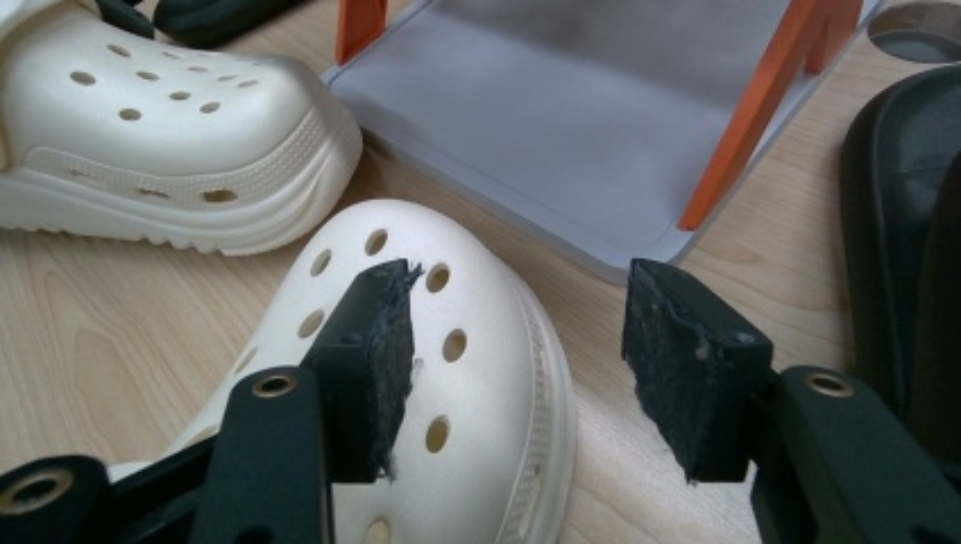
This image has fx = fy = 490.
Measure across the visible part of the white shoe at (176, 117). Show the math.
Physical size ≈ 9.1 cm
Endpoints: (162, 241), (184, 50)
Apparent size = √((184 - 162)² + (241 - 50)²) = 192 px
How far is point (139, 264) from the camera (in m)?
0.268
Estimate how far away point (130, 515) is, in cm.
5.8
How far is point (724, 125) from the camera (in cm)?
22.2
